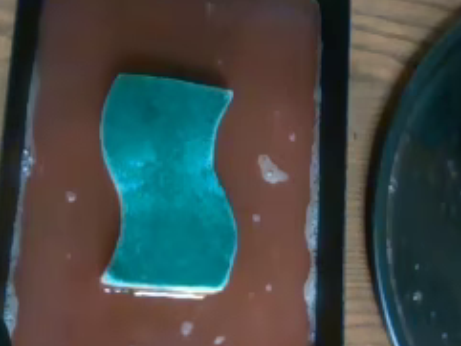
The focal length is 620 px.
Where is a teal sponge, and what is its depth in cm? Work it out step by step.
Location: (176, 247)
Edges: (169, 79), (169, 295)
Size in pixels = 295 - 79 = 216 px
True size ~ 11.8 cm
Distance = focal length * true size / size in pixels = 620 * 11.8 / 216 = 33.9 cm
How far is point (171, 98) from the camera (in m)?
0.35
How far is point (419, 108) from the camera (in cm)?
40.9
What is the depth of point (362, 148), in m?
0.40
